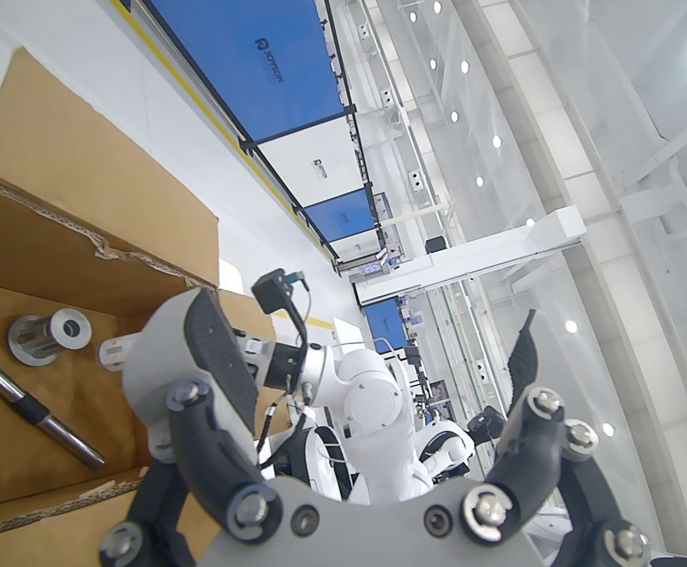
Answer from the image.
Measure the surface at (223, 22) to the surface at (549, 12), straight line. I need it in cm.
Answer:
approximately 519 centimeters
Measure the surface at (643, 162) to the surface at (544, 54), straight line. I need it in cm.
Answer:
approximately 247 centimeters
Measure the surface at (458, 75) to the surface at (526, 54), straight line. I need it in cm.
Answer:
approximately 163 centimeters
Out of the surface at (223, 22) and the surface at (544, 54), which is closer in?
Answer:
the surface at (223, 22)
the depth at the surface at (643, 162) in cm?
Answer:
approximately 380 centimeters
